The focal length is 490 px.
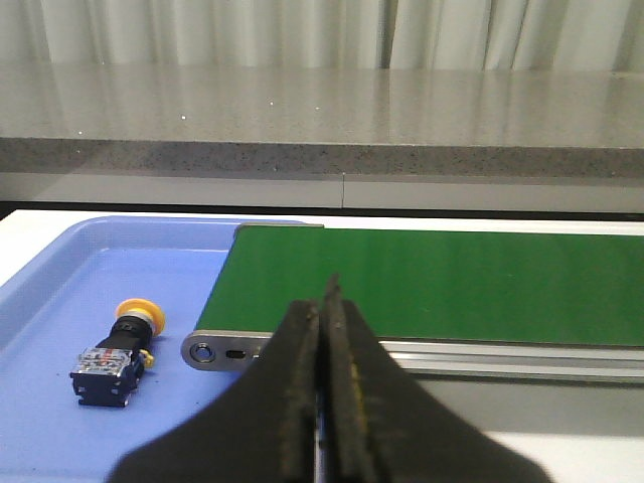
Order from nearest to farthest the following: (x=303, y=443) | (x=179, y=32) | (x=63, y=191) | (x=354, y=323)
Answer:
1. (x=303, y=443)
2. (x=354, y=323)
3. (x=63, y=191)
4. (x=179, y=32)

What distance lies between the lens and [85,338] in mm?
401

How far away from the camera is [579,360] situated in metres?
0.30

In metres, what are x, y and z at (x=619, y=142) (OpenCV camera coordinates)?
(0.351, -0.091, 0.589)

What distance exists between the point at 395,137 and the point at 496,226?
0.538 feet

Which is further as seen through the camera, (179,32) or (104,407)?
(179,32)

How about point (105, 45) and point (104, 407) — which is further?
point (105, 45)

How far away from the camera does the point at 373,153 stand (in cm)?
58.7

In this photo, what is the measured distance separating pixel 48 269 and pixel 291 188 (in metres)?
0.28

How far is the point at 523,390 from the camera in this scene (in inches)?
13.92

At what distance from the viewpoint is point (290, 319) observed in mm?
107

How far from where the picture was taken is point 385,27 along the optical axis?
43.22 inches

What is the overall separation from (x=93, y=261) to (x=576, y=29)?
1.08 m

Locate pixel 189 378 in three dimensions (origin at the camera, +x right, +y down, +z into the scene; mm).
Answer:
(-97, 116, 360)

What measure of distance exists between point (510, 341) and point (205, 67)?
971mm

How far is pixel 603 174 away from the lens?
59.1 centimetres

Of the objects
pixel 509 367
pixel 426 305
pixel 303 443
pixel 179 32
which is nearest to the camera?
pixel 303 443

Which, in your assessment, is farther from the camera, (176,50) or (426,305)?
(176,50)

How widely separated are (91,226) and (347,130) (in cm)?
32.2

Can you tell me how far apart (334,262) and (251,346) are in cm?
11.0

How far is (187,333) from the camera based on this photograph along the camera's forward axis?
1.337 ft

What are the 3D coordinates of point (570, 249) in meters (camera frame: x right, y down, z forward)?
(0.202, 0.024, 0.407)

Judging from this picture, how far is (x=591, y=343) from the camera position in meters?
0.30
